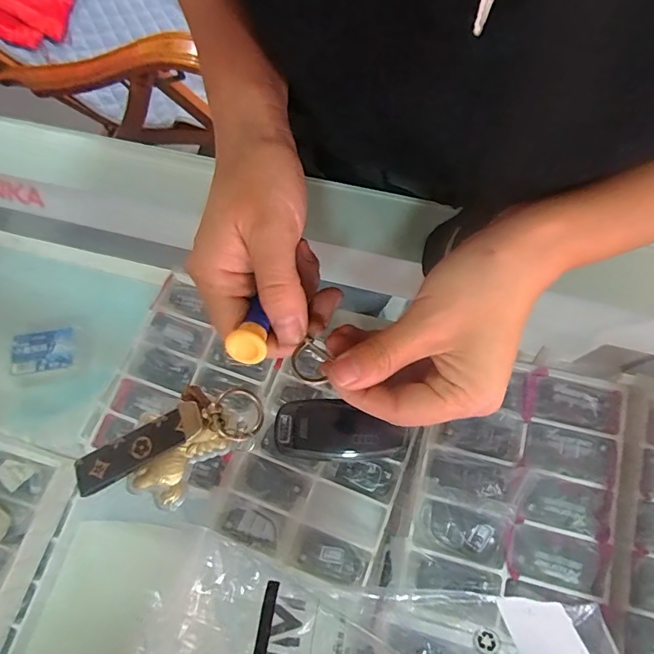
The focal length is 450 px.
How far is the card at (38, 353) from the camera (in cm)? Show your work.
Edge pixels: (10, 357), (75, 346)
Real size ≈ 8.5 cm
Apparent size = sqrt((75 - 10)^2 + (357 - 346)^2) = 66 px
Depth = focal length * real size / apparent size = 450 * 8.5 / 66 = 58.0 cm
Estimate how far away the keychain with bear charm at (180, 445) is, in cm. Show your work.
Edge pixels: (87, 497), (247, 389)
Real size ≈ 11.3 cm
Apparent size = sqrt((247 - 87)^2 + (497 - 389)^2) = 193 px
Depth = focal length * real size / apparent size = 450 * 11.3 / 193 = 26.3 cm
